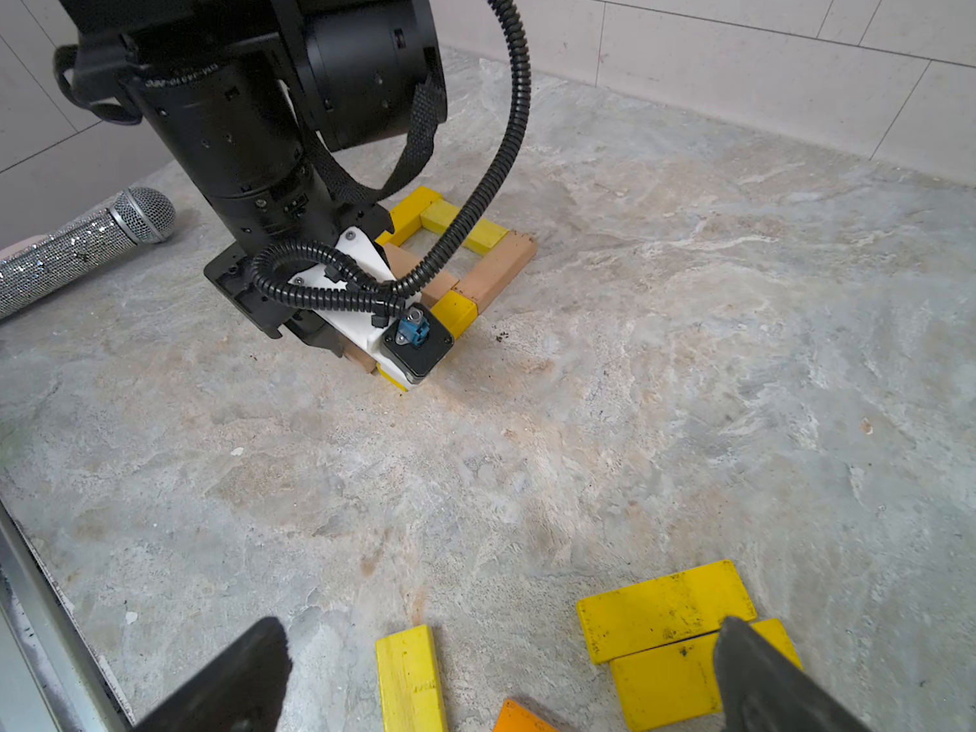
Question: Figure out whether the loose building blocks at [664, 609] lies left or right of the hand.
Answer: That's right.

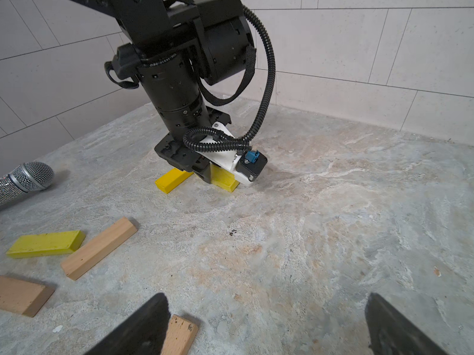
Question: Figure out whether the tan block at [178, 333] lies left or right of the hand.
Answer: That's left.

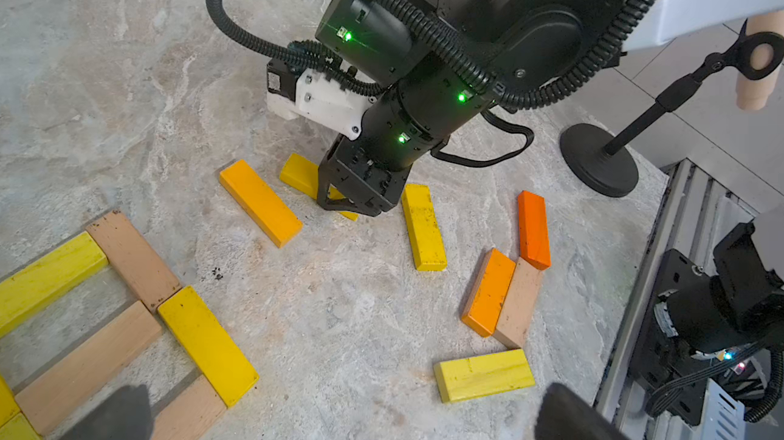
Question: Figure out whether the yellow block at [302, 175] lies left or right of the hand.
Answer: That's left.

